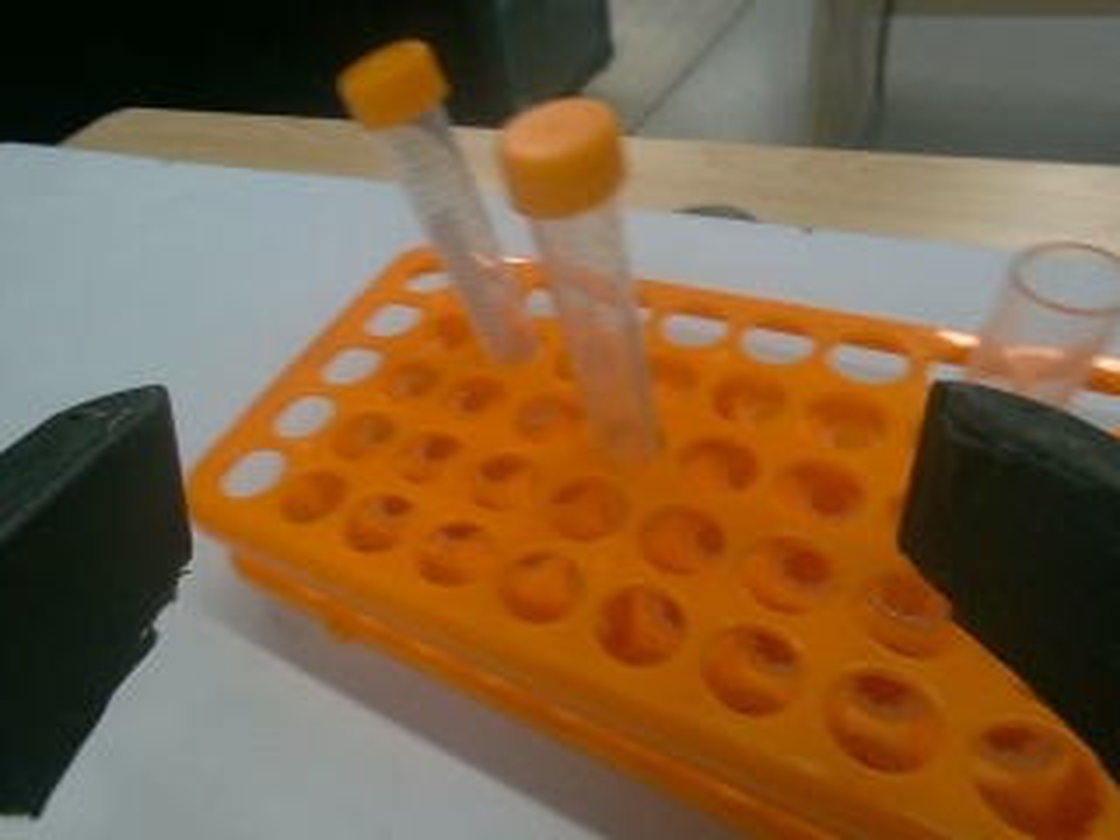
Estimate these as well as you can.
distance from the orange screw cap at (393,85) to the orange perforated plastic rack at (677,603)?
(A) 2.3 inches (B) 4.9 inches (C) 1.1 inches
B

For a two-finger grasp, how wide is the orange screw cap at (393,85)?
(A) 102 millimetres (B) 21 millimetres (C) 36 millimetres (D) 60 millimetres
B

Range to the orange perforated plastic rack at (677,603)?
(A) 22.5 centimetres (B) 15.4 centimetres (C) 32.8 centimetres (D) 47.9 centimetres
B

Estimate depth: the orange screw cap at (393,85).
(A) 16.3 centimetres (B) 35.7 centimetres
A

